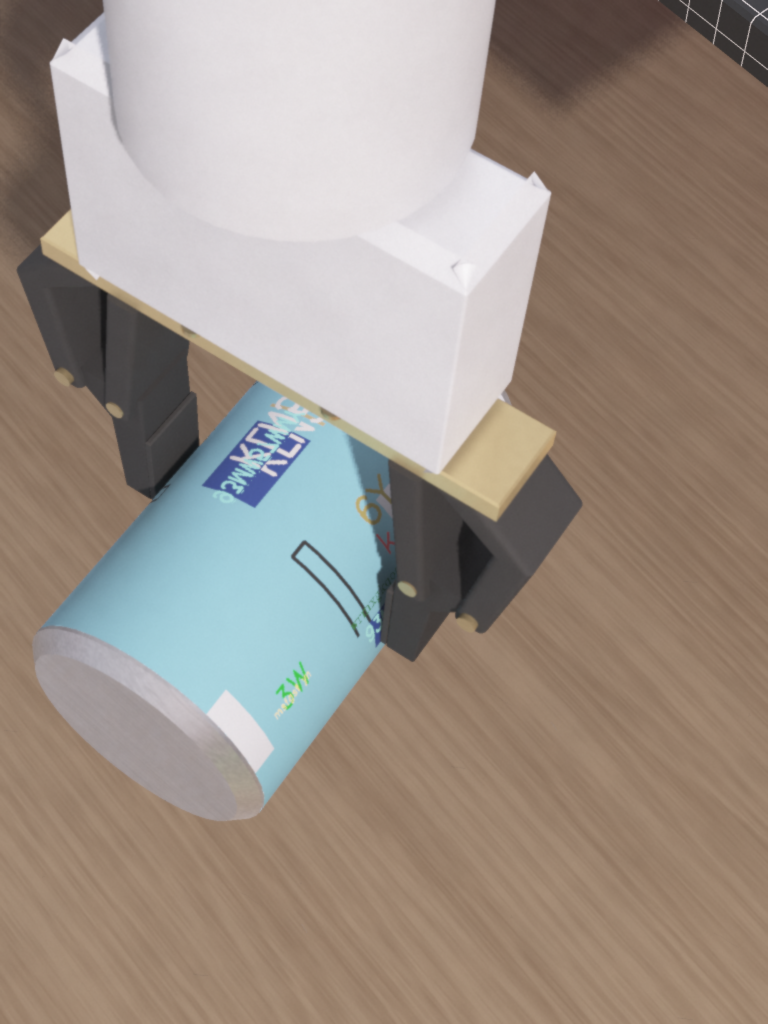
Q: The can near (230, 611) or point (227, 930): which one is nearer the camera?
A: can near (230, 611)
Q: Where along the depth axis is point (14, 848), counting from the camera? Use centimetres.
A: 150
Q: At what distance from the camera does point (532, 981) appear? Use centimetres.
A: 144
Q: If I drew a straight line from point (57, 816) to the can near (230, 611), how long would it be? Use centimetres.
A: 119
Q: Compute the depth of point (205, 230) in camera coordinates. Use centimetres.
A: 31
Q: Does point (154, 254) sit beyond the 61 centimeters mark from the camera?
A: no
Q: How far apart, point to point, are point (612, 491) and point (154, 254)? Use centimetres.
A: 136
